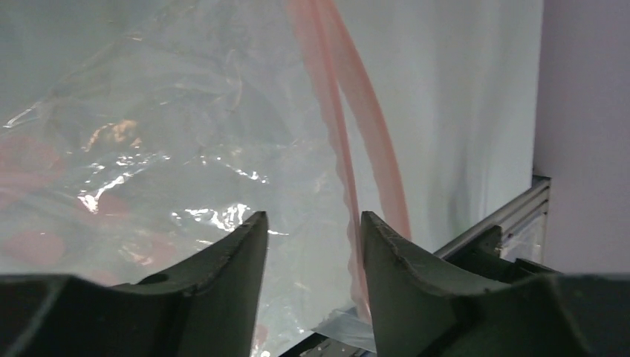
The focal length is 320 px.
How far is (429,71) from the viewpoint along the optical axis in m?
0.377

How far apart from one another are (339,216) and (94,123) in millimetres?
223

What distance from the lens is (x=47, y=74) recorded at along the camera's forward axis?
18.1 centimetres

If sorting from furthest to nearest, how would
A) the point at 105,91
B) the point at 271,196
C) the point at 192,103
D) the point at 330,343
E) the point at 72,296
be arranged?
the point at 330,343
the point at 271,196
the point at 192,103
the point at 105,91
the point at 72,296

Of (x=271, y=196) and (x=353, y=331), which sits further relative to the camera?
(x=353, y=331)

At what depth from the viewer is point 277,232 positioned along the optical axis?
29.1 cm

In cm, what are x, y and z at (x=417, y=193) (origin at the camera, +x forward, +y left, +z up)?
(40.6, -12.8, -1.8)

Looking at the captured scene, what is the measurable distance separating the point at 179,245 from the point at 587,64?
699mm

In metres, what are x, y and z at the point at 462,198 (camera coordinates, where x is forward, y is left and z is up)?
(0.472, -0.215, -0.030)

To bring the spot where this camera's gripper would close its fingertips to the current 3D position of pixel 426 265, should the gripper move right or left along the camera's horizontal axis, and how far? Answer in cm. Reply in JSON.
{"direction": "right", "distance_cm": 3.0}

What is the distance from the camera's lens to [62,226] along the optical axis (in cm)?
19.7

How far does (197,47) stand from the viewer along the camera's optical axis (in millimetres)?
225

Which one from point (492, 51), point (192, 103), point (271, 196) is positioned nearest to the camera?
point (192, 103)

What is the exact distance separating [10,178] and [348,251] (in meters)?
0.281

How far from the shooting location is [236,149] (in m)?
0.255

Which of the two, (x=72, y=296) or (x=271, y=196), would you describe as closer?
(x=72, y=296)

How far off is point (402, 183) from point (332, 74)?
6.30 inches

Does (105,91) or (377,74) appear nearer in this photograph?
(105,91)

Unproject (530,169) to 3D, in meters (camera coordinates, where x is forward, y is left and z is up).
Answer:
(0.595, -0.399, 0.017)

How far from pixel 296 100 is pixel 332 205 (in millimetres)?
111

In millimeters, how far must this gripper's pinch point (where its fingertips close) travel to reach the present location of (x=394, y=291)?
68

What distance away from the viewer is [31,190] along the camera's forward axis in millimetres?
185

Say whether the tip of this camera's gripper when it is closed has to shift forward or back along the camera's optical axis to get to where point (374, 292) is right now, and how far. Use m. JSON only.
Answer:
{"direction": "back", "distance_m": 0.035}

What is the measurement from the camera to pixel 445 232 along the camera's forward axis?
46.1 centimetres

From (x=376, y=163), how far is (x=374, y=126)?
0.042 metres

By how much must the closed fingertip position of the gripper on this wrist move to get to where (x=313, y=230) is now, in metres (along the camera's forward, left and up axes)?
(0.166, 0.002, -0.032)

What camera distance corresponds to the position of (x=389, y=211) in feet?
1.245
